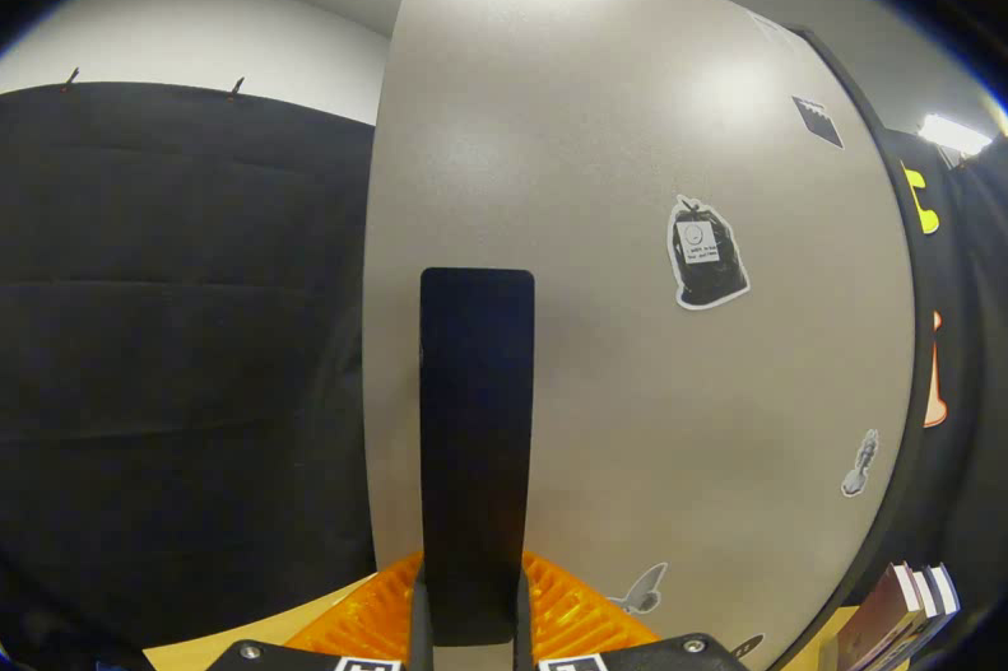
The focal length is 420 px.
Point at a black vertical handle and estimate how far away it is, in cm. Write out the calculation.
Pixel: (475, 359)
Endpoints: (421, 457), (529, 457)
Span in the image = 529 - 421 = 108 px
Real span ~ 3.2 cm
Depth = focal length * real span / span in the image = 420 * 3.2 / 108 = 12.4 cm
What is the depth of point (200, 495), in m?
0.83
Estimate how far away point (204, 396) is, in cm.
85.9
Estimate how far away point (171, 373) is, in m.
0.79
